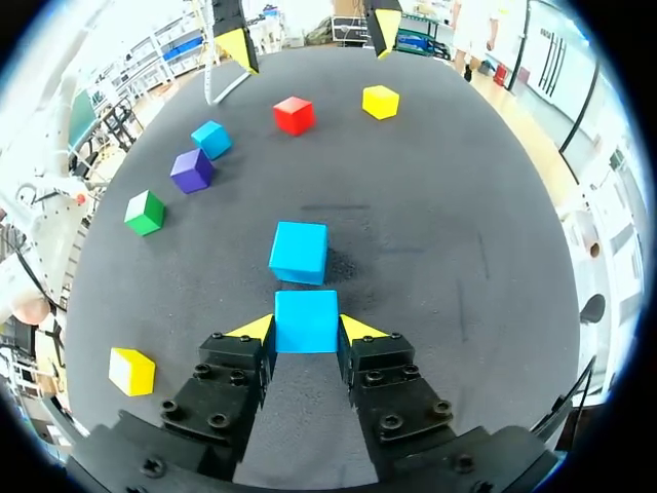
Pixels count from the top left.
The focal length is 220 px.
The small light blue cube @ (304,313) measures 3 cm across.
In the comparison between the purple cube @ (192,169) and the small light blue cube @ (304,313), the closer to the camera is the small light blue cube.
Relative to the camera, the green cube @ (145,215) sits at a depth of 15 cm.
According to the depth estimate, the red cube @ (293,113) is 19 cm from the camera.
